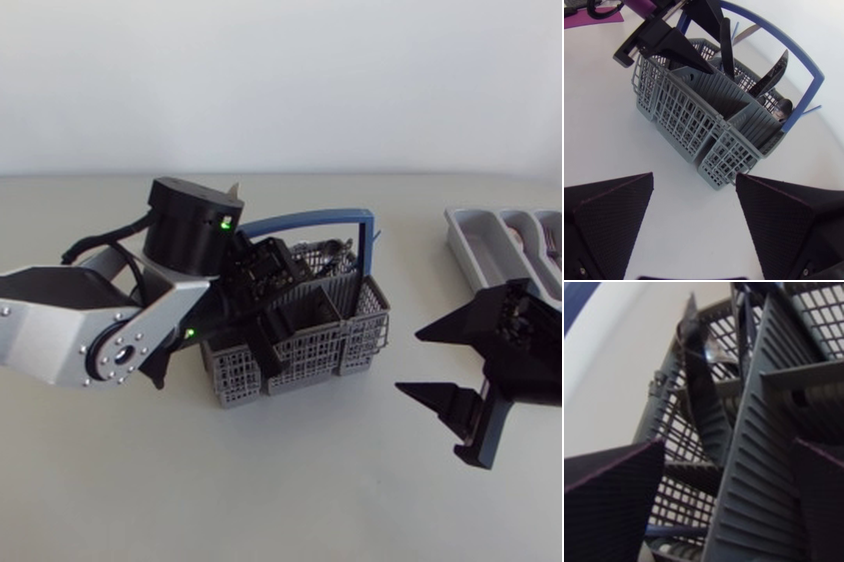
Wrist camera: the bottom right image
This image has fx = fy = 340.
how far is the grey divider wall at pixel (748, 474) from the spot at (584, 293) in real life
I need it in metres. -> 0.108 metres
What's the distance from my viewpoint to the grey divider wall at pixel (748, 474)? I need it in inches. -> 6.3 inches
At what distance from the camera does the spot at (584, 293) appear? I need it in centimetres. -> 10.4 centimetres
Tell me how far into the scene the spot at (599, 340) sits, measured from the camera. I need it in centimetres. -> 63.3 centimetres
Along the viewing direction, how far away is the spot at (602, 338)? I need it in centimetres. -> 63.5 centimetres
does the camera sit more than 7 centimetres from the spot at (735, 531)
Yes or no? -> yes
